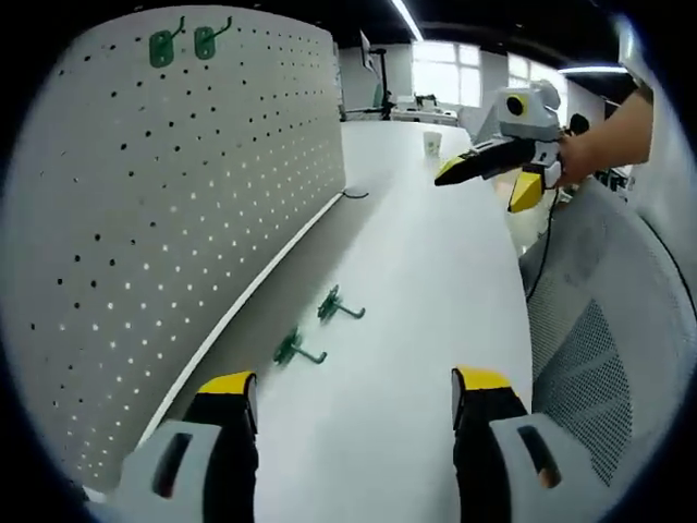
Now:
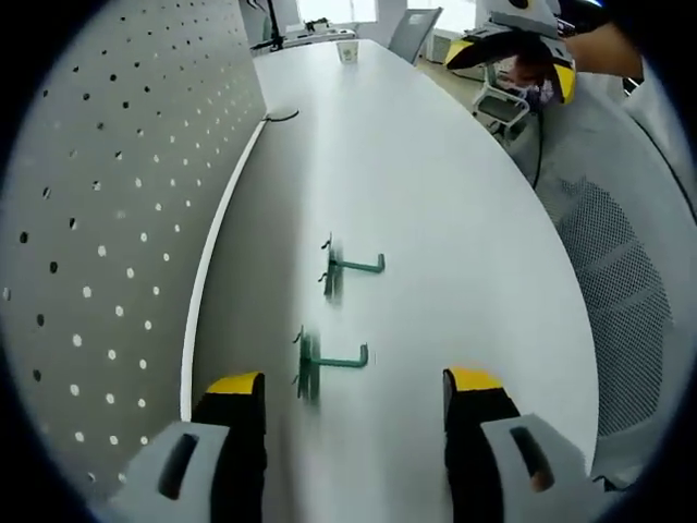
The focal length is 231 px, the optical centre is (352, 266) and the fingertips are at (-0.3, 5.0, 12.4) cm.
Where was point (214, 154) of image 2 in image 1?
[273, 215]
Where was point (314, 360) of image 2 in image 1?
[294, 347]
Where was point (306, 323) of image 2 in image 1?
[301, 327]
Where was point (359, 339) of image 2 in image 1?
[325, 348]
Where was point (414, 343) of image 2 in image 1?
[356, 365]
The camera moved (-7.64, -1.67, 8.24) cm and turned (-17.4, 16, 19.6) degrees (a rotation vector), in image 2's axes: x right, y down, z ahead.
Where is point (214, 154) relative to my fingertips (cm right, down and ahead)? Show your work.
Match in image 1: (273, 215)
Lens distortion: too large to triangulate
Depth by eye ≈ 18.1 cm
Right of the camera ≈ -13.9 cm
Down from the camera ≈ -11.3 cm
Offset = (right, down, depth) − fingertips = (-13.9, -11.3, 18.1) − (-0.3, 5.0, 12.4) = (-13.6, -16.3, 5.7) cm
Would the fingertips close on that exact spot? no
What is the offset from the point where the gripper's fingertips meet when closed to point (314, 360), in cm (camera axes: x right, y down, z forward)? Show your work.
Match in image 1: (294, 347)
Lens distortion: small
With the camera's turn undone = (294, 347) rotated by (17.4, -16, -19.6) degrees = (247, 305)
Parallax in x = 247 − 314 = -67 px
Pixels from centre = 247 − 352 = -105 px
Depth = (focal length × move right − pixels from centre × move ahead) / parallax = (231 × (-7.64) − (-105) × 8.24) / (-67) = (-1764.84 − (-865.2)) / (-67) = -899.64 / (-67) = 13.4 cm
Right of the camera ≈ -2.4 cm
Down from the camera ≈ 5.8 cm
Offset = (right, down, depth) − fingertips = (-2.4, 5.8, 13.4) − (-0.3, 5.0, 12.4) = (-2.1, 0.8, 1.0) cm
Would the fingertips close on that exact spot? maybe
